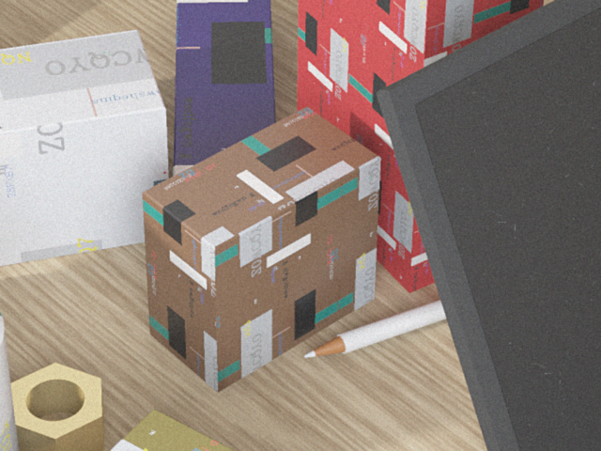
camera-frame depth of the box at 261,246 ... 0.825 metres
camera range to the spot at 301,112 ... 0.874 metres
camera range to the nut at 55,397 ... 0.843 metres
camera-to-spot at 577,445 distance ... 0.778 metres
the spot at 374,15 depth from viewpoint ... 0.845 metres
